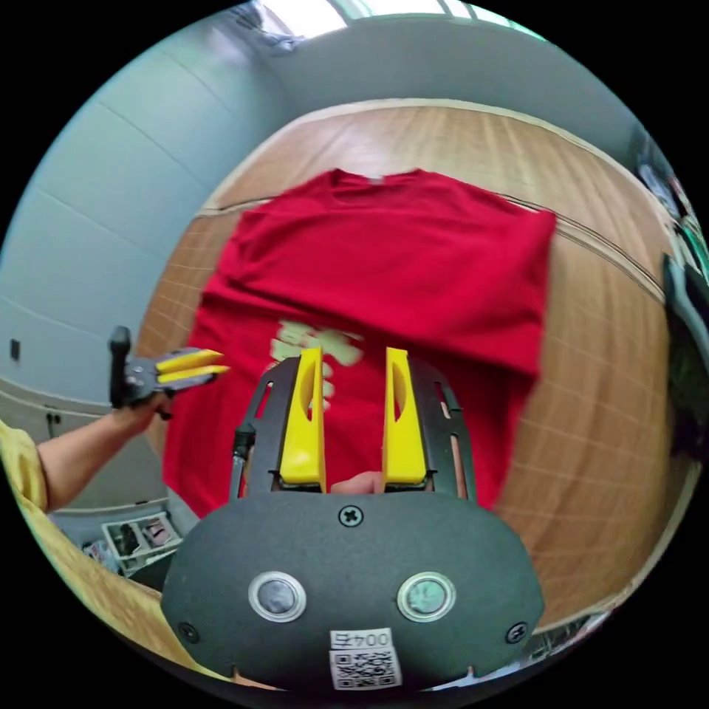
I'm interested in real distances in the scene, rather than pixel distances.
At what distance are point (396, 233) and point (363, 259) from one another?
0.193ft

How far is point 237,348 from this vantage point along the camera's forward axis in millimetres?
291

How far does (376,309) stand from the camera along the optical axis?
0.745 feet

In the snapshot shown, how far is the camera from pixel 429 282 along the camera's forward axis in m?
0.217

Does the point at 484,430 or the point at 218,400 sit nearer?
the point at 484,430

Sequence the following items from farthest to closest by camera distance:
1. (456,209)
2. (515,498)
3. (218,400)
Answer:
(218,400), (456,209), (515,498)

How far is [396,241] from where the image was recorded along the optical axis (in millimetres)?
240

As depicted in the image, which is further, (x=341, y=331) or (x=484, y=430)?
(x=341, y=331)

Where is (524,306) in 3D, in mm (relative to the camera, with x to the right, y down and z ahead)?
(191, -57, 178)

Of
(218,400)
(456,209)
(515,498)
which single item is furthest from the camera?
(218,400)

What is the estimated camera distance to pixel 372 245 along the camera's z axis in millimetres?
249

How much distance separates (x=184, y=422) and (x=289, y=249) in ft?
1.184

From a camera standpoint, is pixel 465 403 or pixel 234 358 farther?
pixel 234 358

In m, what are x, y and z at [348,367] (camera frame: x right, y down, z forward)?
(-0.004, 0.010, 0.229)

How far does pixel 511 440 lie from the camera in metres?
0.167

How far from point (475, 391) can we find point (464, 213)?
9.30 inches

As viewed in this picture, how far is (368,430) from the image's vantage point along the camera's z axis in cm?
21.0

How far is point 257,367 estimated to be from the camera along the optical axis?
0.269 m

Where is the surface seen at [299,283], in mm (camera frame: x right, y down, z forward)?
(-73, -104, 271)

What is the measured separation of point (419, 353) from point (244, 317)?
0.264 meters

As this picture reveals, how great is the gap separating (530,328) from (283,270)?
0.335m

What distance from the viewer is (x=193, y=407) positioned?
29.8cm

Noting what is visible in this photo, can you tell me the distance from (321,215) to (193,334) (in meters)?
0.328
